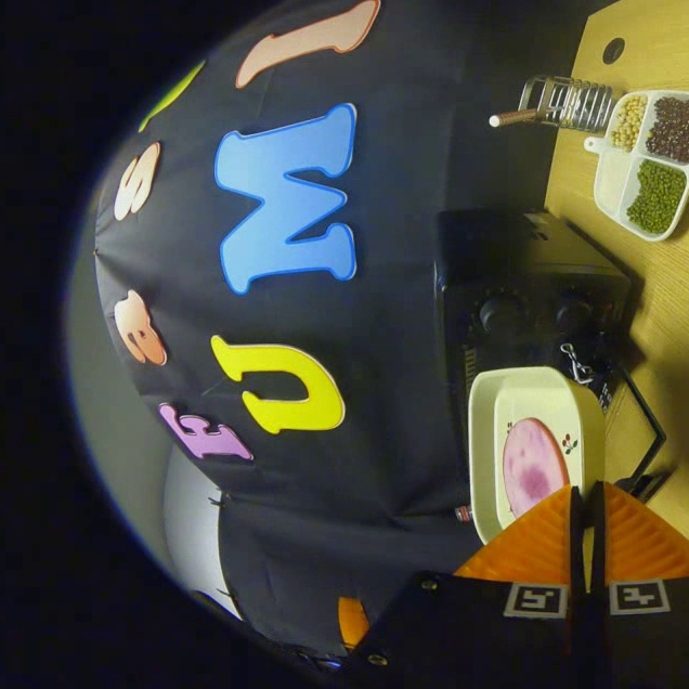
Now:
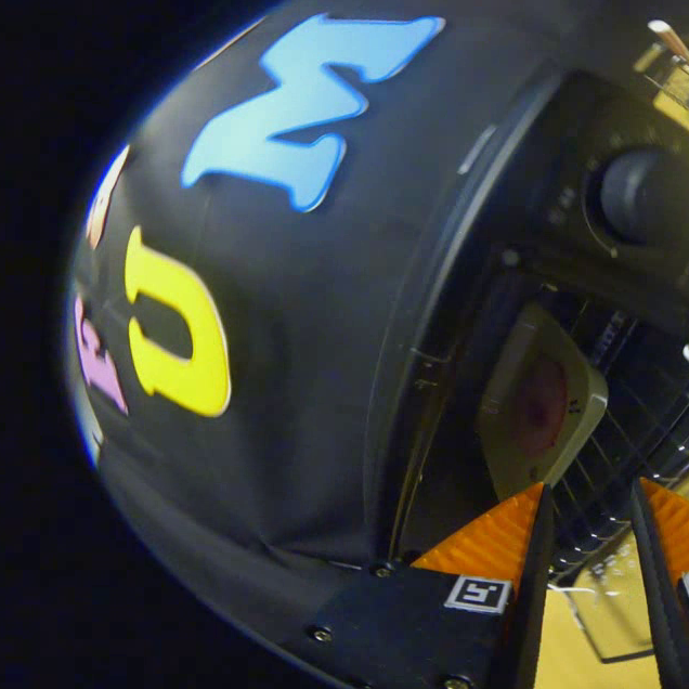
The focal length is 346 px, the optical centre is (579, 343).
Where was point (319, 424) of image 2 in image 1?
[414, 404]
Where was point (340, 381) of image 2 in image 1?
[420, 372]
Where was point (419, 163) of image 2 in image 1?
[409, 224]
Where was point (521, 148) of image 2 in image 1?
[446, 322]
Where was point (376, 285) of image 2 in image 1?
[420, 308]
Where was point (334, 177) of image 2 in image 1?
[355, 251]
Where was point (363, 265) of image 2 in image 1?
[406, 299]
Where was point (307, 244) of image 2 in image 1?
[361, 298]
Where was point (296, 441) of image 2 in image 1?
[401, 420]
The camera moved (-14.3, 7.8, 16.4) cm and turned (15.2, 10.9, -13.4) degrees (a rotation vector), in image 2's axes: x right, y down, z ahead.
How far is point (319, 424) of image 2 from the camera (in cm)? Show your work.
Same point in image 1: (414, 404)
Lens distortion: too large to triangulate
Depth by eye ≈ 39.6 cm
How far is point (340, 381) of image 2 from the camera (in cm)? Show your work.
Same point in image 1: (420, 372)
Lens distortion: too large to triangulate
Depth by eye ≈ 40.2 cm
